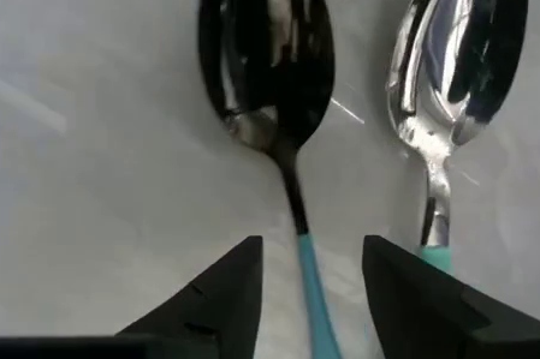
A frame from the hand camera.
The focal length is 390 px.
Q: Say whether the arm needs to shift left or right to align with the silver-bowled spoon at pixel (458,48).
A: right
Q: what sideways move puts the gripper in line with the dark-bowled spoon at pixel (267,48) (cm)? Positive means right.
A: -1.5
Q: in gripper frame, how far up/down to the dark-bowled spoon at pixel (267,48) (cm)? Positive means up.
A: 5.5
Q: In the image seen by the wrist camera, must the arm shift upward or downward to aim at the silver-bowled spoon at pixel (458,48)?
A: up
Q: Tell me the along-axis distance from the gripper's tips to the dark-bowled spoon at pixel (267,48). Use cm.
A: 0.9
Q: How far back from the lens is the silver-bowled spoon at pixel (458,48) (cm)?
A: 10.7
